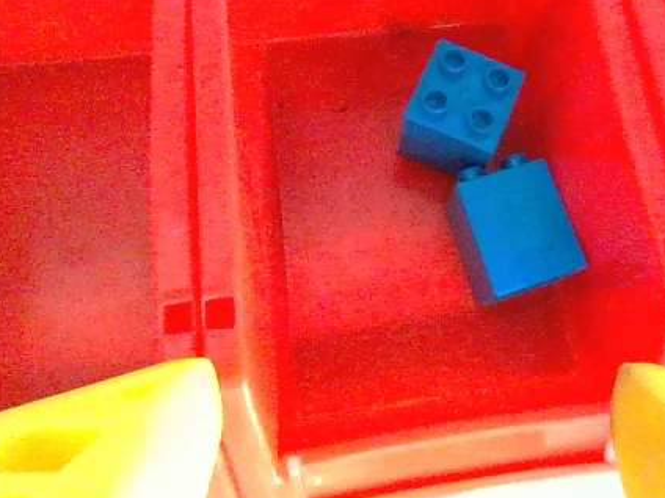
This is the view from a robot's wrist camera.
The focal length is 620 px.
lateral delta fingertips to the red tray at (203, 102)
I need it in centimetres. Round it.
5 cm left.
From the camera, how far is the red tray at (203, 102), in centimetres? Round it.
16 cm.
